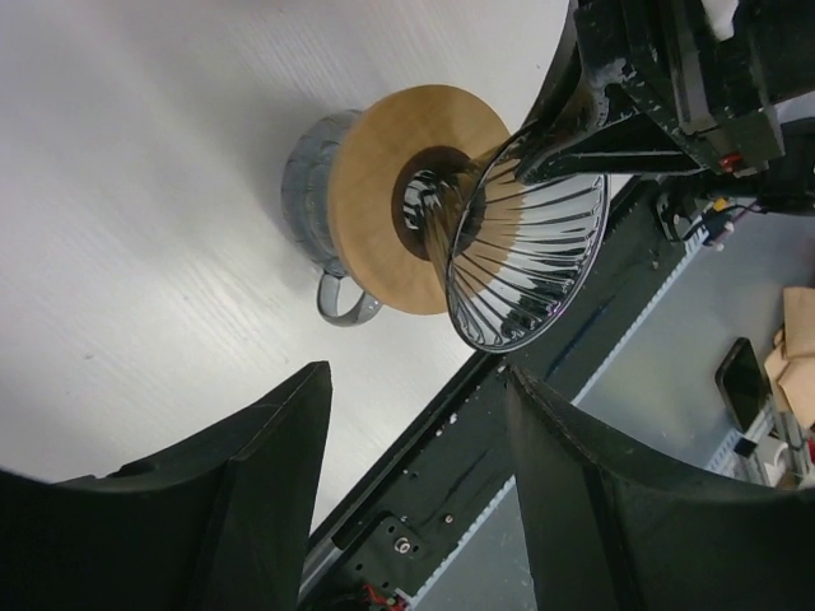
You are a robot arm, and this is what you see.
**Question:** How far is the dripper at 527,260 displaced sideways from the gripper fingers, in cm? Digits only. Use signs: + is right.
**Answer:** +6

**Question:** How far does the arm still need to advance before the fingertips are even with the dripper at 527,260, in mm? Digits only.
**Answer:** 111

